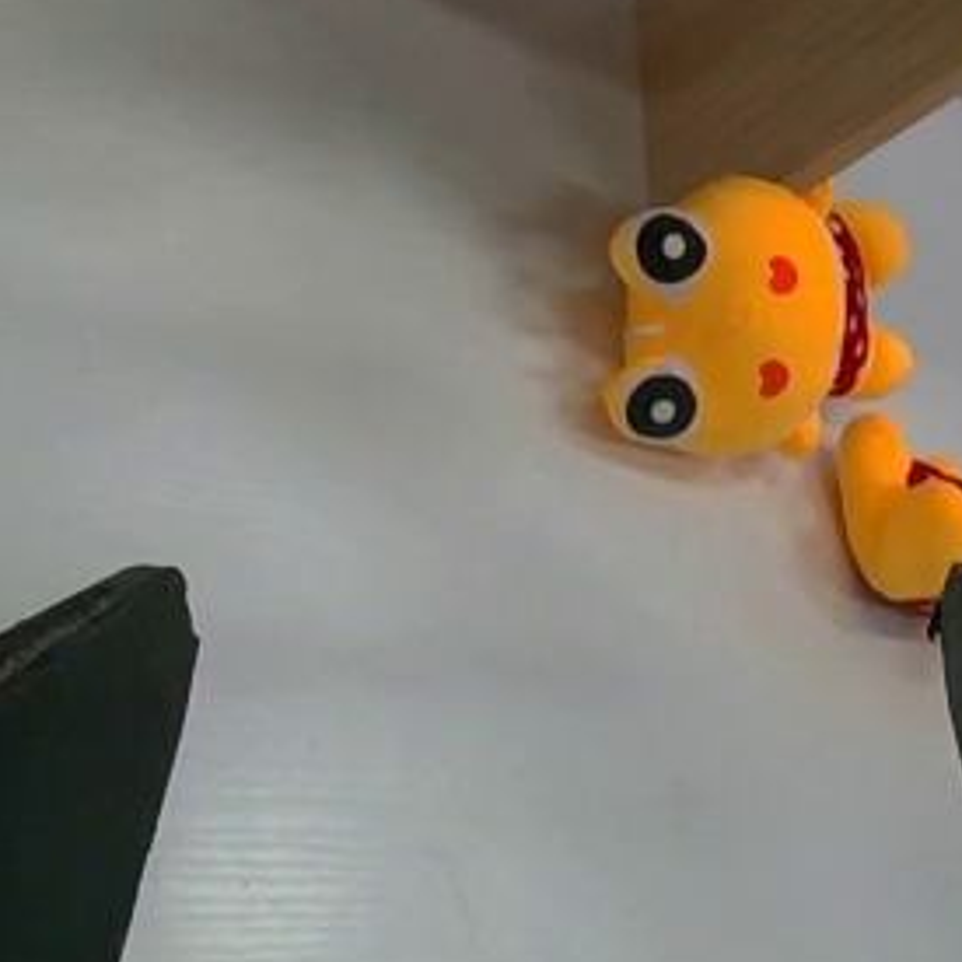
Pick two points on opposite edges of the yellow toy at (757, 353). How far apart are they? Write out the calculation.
True span ≈ 11.2 cm
Opposite edges: (757, 180), (757, 453)
Apparent span = 453 − 180 = 273 px
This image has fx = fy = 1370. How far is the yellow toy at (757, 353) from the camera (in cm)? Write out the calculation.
Depth = focal length × true span / apparent span = 1370 × 11.2 / 273 = 56.2 cm
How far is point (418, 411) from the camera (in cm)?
49.6
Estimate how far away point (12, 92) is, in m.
0.427
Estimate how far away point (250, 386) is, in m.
0.448
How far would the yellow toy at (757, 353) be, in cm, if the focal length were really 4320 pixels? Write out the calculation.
Depth = focal length × true span / apparent span = 4320 × 11.2 / 273 = 177.2 cm
